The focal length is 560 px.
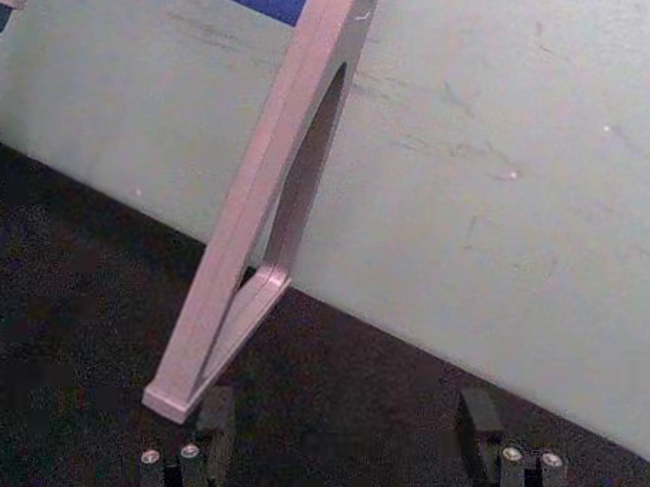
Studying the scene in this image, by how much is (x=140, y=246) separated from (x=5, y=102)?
7.49 inches

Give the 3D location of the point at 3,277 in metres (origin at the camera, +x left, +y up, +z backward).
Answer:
(0.201, -0.021, -0.349)

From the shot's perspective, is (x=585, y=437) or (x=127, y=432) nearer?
(x=127, y=432)

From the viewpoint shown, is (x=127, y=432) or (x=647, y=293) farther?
(x=647, y=293)

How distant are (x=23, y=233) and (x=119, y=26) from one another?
0.173 metres

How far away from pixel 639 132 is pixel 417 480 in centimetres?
25.7

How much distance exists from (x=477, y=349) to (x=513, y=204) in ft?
0.391

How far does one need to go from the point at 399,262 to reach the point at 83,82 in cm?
29.4

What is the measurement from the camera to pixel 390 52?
0.379 metres

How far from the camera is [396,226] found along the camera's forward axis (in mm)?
423

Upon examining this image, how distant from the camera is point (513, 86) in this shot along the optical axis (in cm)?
36.7

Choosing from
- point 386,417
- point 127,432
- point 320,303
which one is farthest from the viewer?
point 320,303

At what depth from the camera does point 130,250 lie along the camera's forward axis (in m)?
0.421

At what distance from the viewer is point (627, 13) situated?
336 millimetres

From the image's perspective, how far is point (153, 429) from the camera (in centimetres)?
29.3

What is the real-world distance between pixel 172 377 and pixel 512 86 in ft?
0.910

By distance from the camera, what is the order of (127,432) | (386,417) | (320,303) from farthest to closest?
(320,303) → (386,417) → (127,432)

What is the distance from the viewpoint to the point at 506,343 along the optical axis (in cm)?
43.3

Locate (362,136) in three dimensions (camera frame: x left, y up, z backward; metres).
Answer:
(-0.027, 0.077, -0.405)

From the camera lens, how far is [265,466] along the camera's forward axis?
29.7cm

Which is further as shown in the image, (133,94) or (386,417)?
(133,94)

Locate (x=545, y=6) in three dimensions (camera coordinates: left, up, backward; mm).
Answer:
(-137, 148, -346)

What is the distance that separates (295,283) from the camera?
461 millimetres
